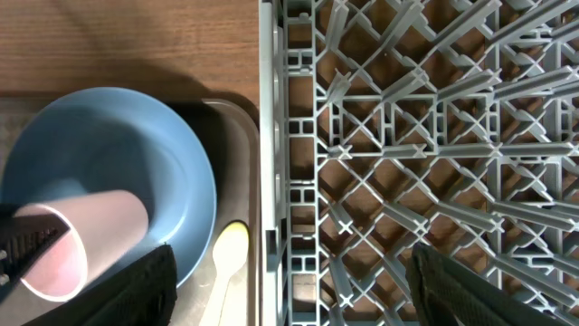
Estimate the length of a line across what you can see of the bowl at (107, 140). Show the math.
Actual span ~ 19.3 cm
Opposite edges: (40, 113), (200, 258)
Apparent span = sqrt((200 - 40)**2 + (258 - 113)**2) = 216 px
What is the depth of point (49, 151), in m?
0.280
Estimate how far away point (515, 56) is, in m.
0.274
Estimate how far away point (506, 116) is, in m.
0.281
